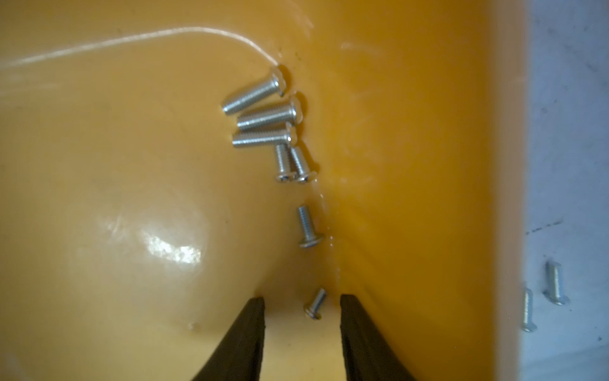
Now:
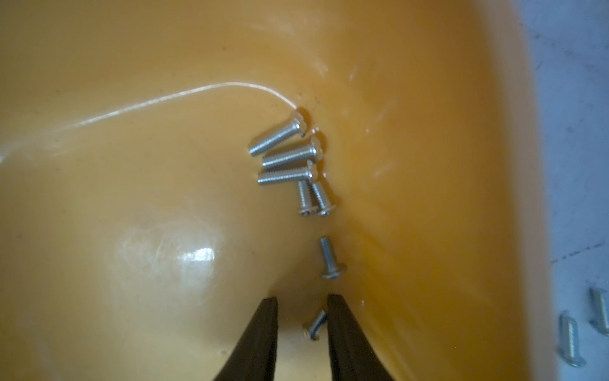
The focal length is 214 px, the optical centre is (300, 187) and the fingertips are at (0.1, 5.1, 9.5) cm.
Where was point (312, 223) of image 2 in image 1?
[290, 190]
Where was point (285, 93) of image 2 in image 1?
[264, 46]
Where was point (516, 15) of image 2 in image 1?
out of view
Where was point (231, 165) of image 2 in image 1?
[203, 126]
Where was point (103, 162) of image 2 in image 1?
[52, 116]
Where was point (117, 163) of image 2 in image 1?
[70, 117]
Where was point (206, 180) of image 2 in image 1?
[175, 141]
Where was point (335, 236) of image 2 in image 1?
[313, 204]
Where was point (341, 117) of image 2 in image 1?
[324, 79]
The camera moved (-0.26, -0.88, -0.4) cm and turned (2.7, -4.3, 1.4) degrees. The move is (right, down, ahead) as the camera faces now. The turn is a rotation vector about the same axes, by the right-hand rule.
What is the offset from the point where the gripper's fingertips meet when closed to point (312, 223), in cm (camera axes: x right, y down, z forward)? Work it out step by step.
Same point in image 1: (290, 190)
Lens distortion: small, but non-square pixels can throw off triangulation
Depth by eye ~ 9.3 cm
Right of the camera = (x - centre x) * depth / focal length = (312 - 300) * 9.3 / 214 = 0.5 cm
Down from the camera = (y - centre y) * depth / focal length = (223 - 187) * 9.3 / 214 = 1.6 cm
From the fingertips = (right, down, depth) - fingertips = (0.5, 1.6, 9.3) - (0.1, 5.1, 9.5) = (0.4, -3.5, -0.2) cm
Between the fingers? no
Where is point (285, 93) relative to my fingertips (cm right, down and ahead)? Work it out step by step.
Same point in image 1: (264, 46)
Lens distortion: small
Without the rotation = (264, 46) rotated by (-2.7, 4.3, -1.4) degrees = (278, 62)
Shift in y = 62 - 93 = -31 px
Pixels from centre = 62 - 187 = -125 px
Depth = (focal length * move down - pixels from centre * move ahead) / shift = (214 * (-0.88) - (-125) * (-0.4)) / (-31) = (-188.32 - 50) / (-31) = -238.32 / (-31) = 7.7 cm
Right of the camera ~ -0.5 cm
Down from the camera ~ -3.1 cm
From the fingertips = (right, down, depth) - fingertips = (-0.5, -3.1, 7.7) - (0.1, 5.1, 9.5) = (-0.6, -8.2, -1.8) cm
Between the fingers? no
